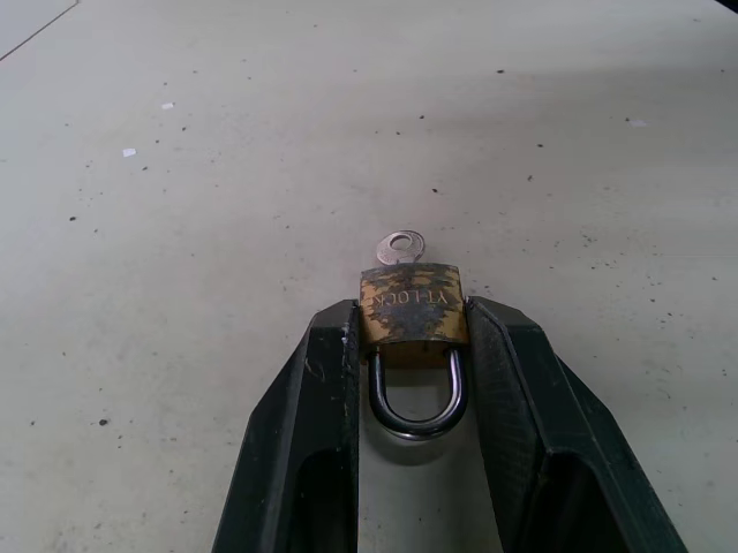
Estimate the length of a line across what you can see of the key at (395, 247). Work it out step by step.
Physical size ≈ 1.2 cm
Edge pixels: (377, 250), (423, 244)
Size in the image = sqrt((423 - 377)^2 + (250 - 244)^2) = 46 px
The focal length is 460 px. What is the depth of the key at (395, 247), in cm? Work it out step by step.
Depth = focal length * physical size / size in the image = 460 * 1.2 / 46 = 12.0 cm
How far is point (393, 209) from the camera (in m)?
0.134
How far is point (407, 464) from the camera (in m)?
0.087
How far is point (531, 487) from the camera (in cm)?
6.1
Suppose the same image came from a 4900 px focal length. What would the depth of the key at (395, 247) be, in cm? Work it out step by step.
Depth = focal length * physical size / size in the image = 4900 * 1.2 / 46 = 127.8 cm
